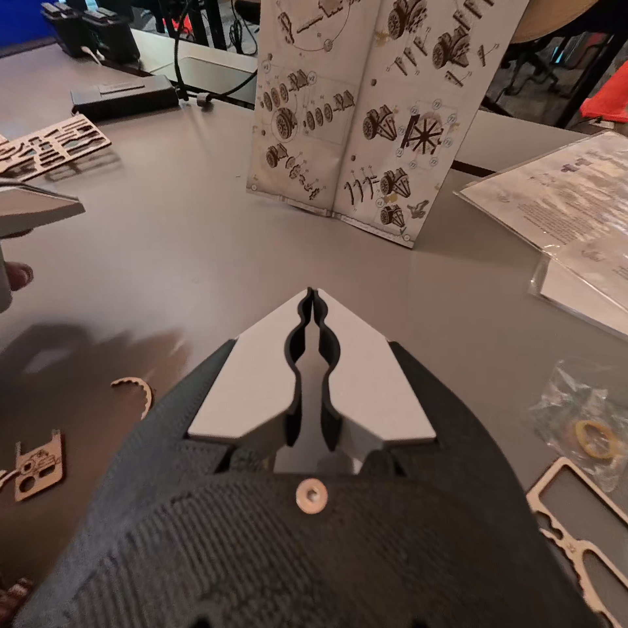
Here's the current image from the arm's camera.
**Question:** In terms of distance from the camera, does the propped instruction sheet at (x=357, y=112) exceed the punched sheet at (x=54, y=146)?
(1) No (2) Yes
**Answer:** (1)

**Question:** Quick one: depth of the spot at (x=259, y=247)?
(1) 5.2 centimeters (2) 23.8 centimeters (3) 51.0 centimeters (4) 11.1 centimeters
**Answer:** (2)

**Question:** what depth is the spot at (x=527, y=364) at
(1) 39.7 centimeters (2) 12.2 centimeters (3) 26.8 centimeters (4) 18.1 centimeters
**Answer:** (4)

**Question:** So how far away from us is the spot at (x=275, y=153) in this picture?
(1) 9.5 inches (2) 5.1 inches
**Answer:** (1)

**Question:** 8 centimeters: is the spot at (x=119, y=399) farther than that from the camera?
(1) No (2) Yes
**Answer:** (2)

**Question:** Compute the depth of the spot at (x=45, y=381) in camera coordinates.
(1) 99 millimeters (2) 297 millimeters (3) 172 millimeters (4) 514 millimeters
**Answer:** (3)

